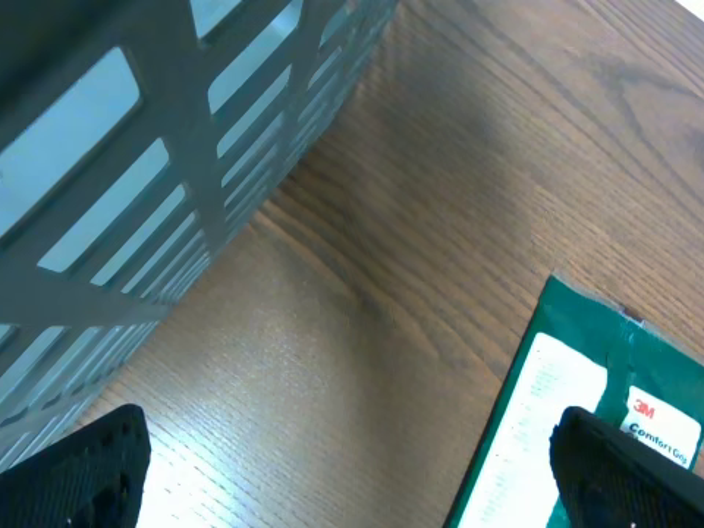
Prompt: Pushing the green pack @ 596,361 from its left side in the image, would it travel toward the edge or the middle of the photo?
Response: the edge

Prompt: Ignoring the half of the frame that the green pack @ 596,361 is in, which half remains to look at, right or left?
Response: left

